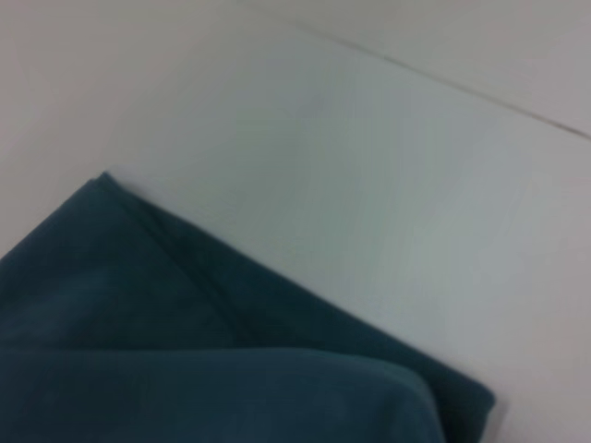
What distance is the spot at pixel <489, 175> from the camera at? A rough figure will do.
Approx. 12 inches
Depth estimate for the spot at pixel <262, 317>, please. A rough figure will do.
Approx. 11 inches
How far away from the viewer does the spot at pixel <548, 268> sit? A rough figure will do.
Approx. 11 inches
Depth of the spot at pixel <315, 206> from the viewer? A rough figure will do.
Approx. 12 inches
